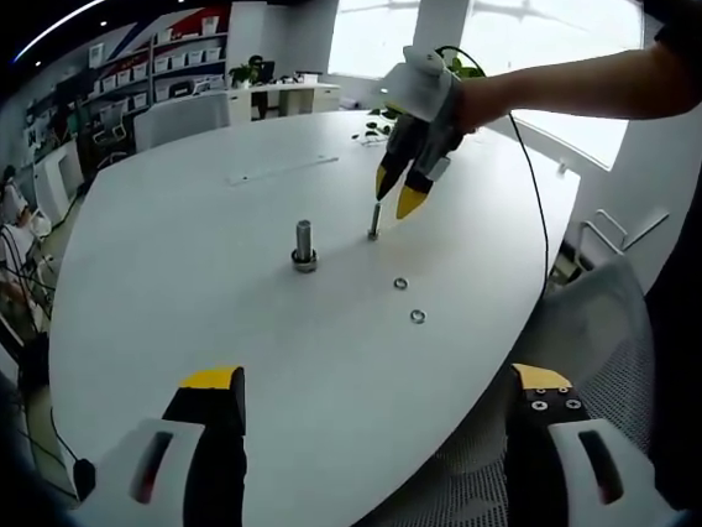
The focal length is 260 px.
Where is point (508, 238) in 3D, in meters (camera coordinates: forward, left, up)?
(0.456, -0.316, 0.050)

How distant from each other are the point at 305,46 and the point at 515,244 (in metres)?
4.808

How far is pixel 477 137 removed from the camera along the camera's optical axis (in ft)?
4.122

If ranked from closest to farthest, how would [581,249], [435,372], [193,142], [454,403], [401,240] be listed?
[454,403]
[435,372]
[401,240]
[193,142]
[581,249]

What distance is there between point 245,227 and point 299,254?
5.41 inches

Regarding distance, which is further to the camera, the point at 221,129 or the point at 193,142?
the point at 221,129

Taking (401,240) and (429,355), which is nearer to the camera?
(429,355)

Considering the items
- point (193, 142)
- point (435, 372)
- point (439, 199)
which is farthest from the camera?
point (193, 142)

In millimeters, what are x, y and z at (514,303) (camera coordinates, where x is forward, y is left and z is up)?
(323, -236, -60)

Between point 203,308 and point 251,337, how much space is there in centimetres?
7.7

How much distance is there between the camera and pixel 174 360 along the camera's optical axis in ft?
0.715

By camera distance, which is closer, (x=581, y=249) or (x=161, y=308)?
(x=161, y=308)

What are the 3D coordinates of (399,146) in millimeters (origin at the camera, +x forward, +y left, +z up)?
(299, -59, 146)

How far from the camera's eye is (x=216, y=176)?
1.773ft

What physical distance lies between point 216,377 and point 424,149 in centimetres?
27.9

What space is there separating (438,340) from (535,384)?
7.97 inches

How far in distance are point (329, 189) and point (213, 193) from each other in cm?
24.7

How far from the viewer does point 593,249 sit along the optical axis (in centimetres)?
99.0

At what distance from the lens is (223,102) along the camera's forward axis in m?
0.870

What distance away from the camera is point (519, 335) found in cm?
28.6

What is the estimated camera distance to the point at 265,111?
2.749 metres

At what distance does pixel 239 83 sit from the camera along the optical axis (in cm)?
239.7

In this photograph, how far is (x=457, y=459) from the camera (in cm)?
17.1
